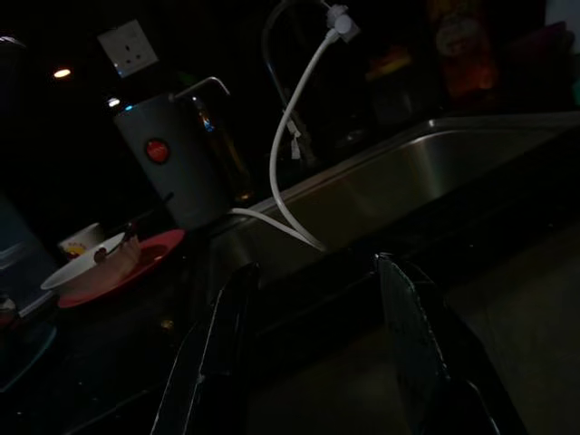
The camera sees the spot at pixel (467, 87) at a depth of 29.1 inches.
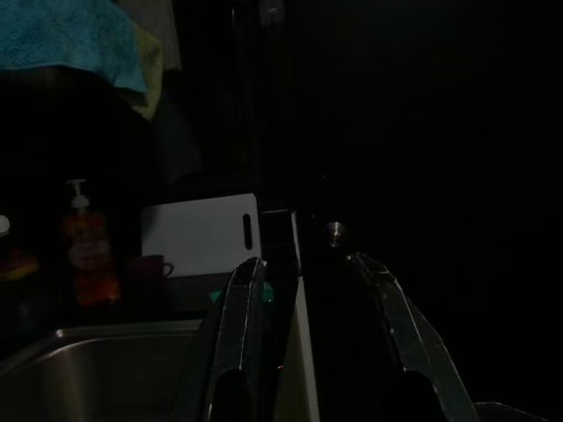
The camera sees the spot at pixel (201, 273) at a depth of 34.5 inches.
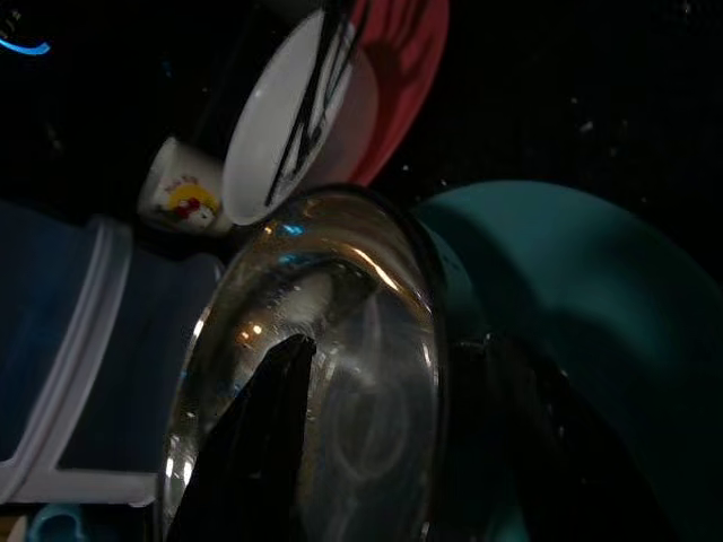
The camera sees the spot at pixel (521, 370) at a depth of 3.5 inches.
